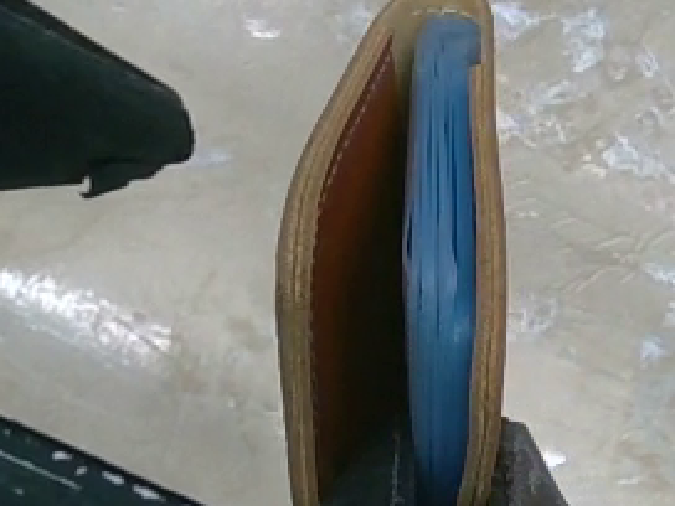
**If I'm looking through this camera, how far away is the point at (98, 447), in millimeters? Return JSON.**
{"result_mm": 373}

**Depth estimate for the point at (549, 224), please. Report lengths in millimeters. Return JSON.**
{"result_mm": 346}

**How much is the distance from the point at (98, 447) to the point at (140, 341), in millimeters? Return JSON.**
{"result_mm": 44}

**How much is the distance from the point at (251, 363) to the point at (601, 159), in millimeters? Return JSON.**
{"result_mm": 147}

